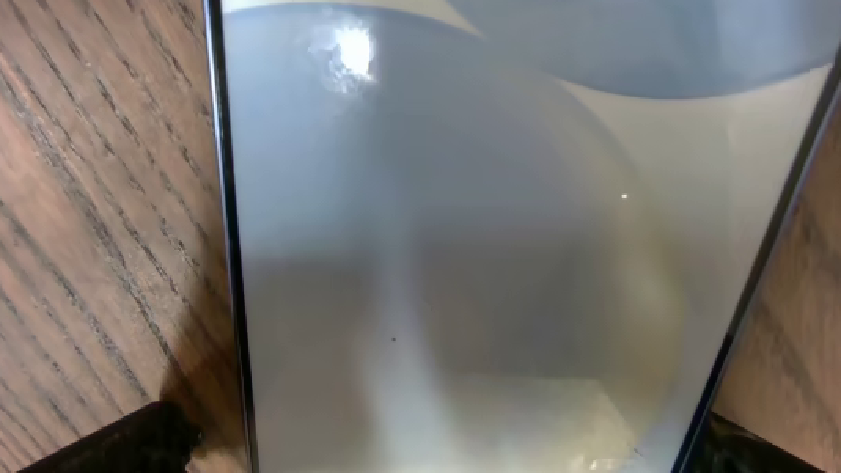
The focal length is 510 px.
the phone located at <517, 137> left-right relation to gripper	Right
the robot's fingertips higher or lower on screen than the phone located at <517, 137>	Lower
